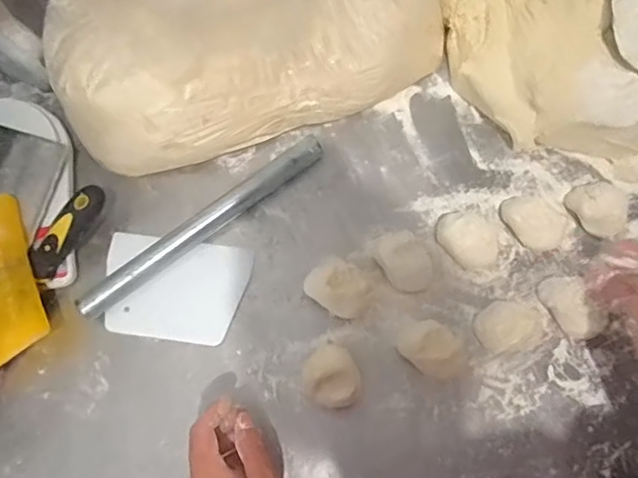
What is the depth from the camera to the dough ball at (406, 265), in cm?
51.6
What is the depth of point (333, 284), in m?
0.49
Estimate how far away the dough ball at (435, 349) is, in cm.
49.1
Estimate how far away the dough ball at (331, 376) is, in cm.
47.6
